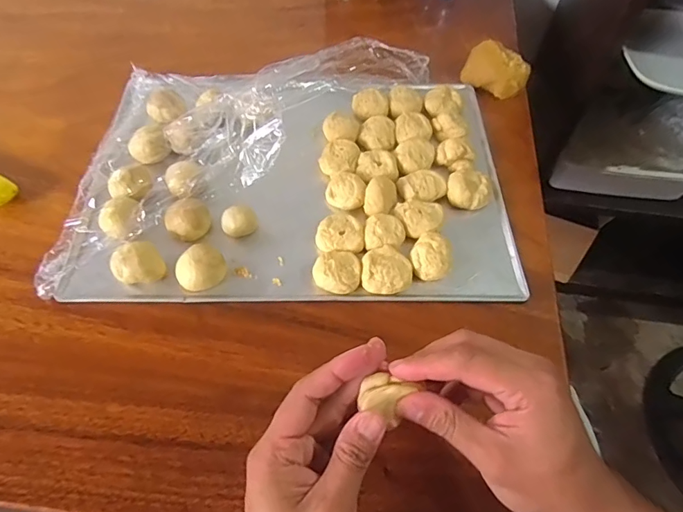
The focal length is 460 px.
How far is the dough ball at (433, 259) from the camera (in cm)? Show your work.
Edges: (430, 231), (430, 281)
Real size: about 5.0 cm
Size in the image = 281 - 231 = 50 px
Depth = focal length * real size / size in the image = 460 * 5.0 / 50 = 46.0 cm
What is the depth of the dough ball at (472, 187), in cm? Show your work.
Edges: (447, 189), (492, 189)
Real size: about 5.1 cm
Size in the image = 492 - 447 = 45 px
Depth = focal length * real size / size in the image = 460 * 5.1 / 45 = 52.1 cm
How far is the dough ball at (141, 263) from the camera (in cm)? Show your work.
Edges: (109, 264), (166, 264)
Real size: about 5.4 cm
Size in the image = 166 - 109 = 57 px
Depth = focal length * real size / size in the image = 460 * 5.4 / 57 = 43.6 cm
